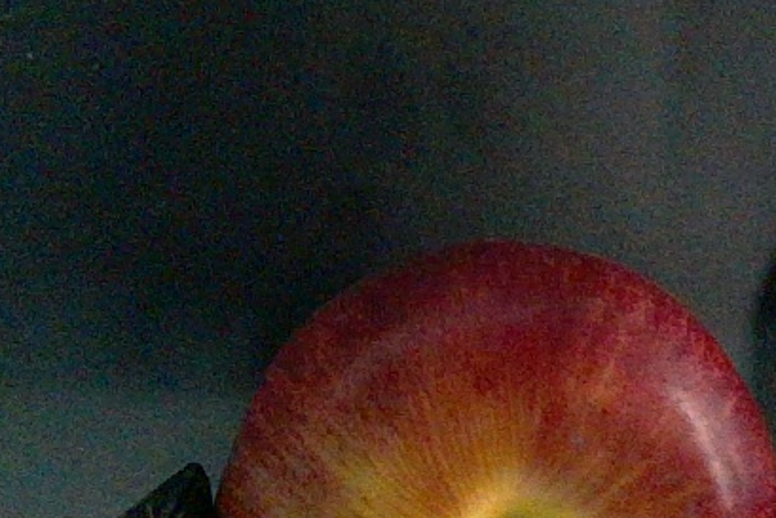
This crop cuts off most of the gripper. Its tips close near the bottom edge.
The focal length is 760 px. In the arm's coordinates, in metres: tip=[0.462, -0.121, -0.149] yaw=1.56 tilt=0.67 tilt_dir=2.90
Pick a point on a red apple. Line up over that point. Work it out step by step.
Red apple: pixel (498, 511)
Going straight down, the gripper lands at: (518, 497)
Offset right in the picture ≈ -0.006 m
Offset up in the picture ≈ -0.001 m
Picture right, in the arm's axes = (cos(yaw), sin(yaw)) = (cos(1.56), sin(1.56)) = (0.011, 1.000)
Picture up, in the arm's axes = (-sin(yaw), cos(yaw)) = (-1.000, 0.011)
Move = offset right * picture right + offset up * picture up = -0.006 * (0.011, 1.000) + (-0.001) * (-1.000, 0.011) = (0.001, -0.006) m
New position = tip + move = (0.462, -0.121) + (0.001, -0.006) = (0.463, -0.127) m
Length of the move = sqrt(0.001^2 + (-0.006)^2) = 0.006 m
Already lined up (within 0.02 m)? 0.006 < 0.02, so yes
